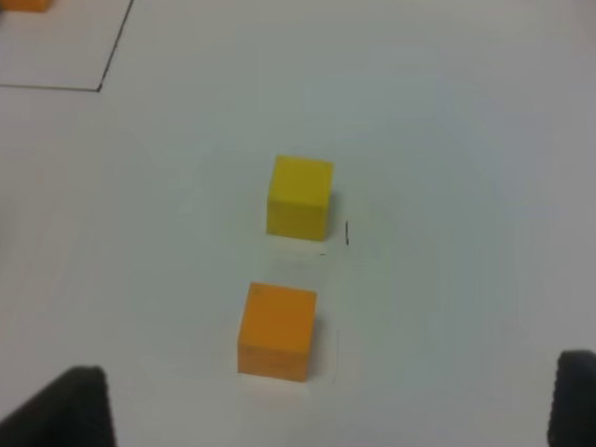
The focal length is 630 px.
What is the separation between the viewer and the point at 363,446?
36.6 centimetres

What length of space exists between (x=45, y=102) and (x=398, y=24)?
332 mm

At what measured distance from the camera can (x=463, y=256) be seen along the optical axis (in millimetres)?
454

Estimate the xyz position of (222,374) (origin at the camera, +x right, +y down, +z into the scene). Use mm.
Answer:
(-46, 92, 387)

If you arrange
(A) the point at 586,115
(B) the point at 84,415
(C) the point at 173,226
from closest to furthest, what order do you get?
1. (B) the point at 84,415
2. (C) the point at 173,226
3. (A) the point at 586,115

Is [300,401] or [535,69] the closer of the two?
[300,401]

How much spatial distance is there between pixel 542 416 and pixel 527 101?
289mm

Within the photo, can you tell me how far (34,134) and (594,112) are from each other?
18.38 inches

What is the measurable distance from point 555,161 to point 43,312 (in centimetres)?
40.1

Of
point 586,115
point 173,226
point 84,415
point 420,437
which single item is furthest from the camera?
point 586,115

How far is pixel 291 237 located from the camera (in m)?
0.45

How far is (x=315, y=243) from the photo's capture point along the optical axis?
452mm

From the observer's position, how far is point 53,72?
21.58 inches

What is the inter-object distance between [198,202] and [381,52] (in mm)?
242

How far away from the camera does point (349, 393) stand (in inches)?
15.16

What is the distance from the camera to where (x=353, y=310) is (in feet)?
1.38

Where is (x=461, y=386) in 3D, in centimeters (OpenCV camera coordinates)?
(10.1, 10.1, 39.3)

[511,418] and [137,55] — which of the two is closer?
[511,418]

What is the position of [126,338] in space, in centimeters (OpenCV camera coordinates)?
(-10.6, 7.2, 39.8)

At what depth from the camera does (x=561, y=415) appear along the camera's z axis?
11.4cm

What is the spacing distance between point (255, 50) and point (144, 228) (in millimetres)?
220

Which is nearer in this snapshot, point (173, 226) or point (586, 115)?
point (173, 226)

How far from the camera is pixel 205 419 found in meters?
0.37
